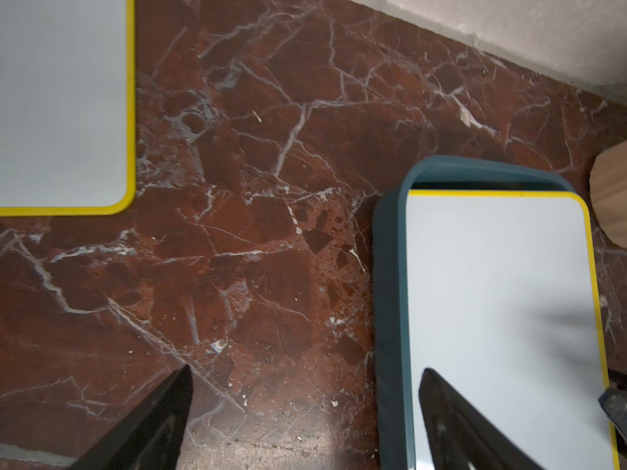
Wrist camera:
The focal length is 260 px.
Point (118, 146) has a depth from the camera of 208 mm.
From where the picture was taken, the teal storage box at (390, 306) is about 228 mm away.
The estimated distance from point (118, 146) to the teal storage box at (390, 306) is 257 mm.
